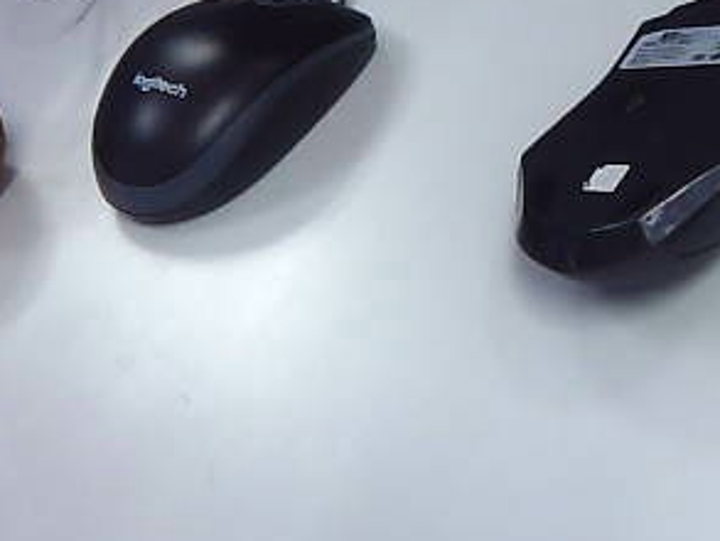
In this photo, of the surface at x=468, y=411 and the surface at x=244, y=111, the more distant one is the surface at x=244, y=111.
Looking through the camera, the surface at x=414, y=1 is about 420 millimetres away.
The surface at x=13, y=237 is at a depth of 372 millimetres.
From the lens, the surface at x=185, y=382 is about 319 millimetres away.
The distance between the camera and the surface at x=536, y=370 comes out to 297 millimetres.
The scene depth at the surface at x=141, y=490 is 299 millimetres.
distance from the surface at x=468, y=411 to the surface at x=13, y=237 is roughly 163 millimetres
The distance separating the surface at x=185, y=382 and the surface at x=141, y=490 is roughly 33 millimetres.
